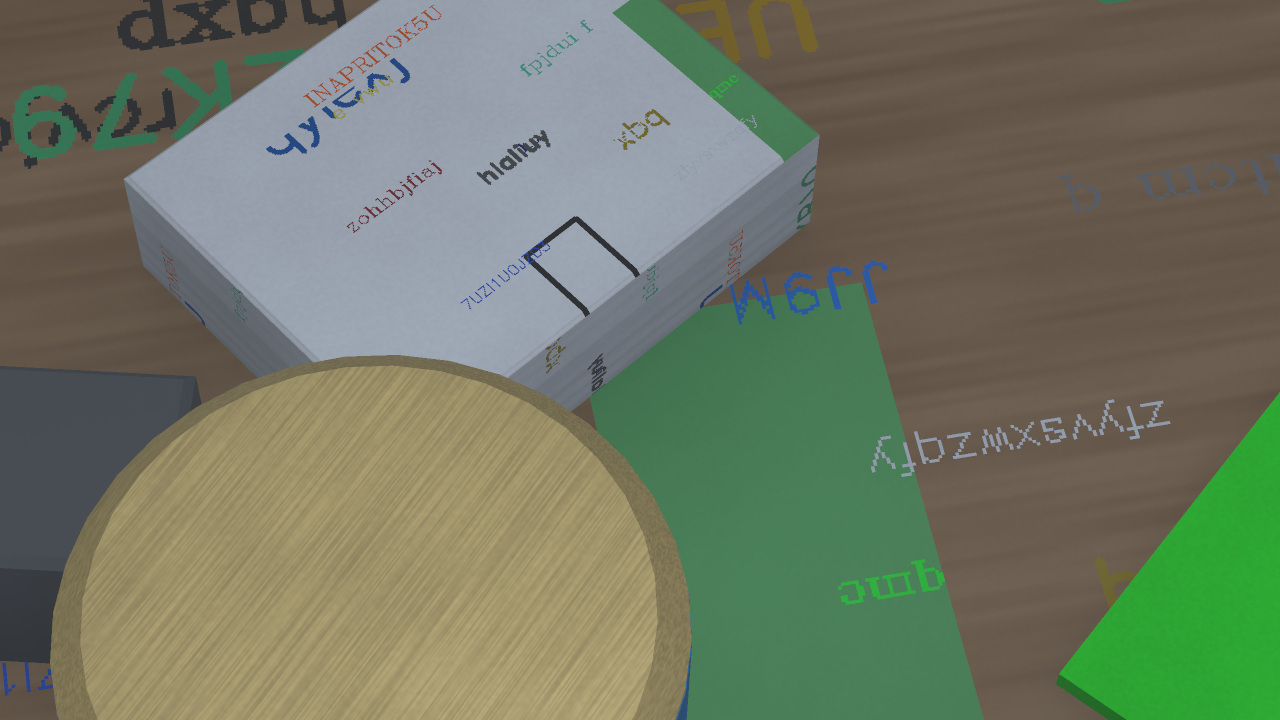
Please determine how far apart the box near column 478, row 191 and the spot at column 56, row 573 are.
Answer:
3.7 inches.
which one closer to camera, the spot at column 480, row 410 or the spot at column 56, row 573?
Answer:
The spot at column 480, row 410.
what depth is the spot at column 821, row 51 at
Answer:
20.5 inches.
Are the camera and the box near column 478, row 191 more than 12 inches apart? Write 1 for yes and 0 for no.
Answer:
1
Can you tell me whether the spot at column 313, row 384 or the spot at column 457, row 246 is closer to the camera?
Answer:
The spot at column 313, row 384.
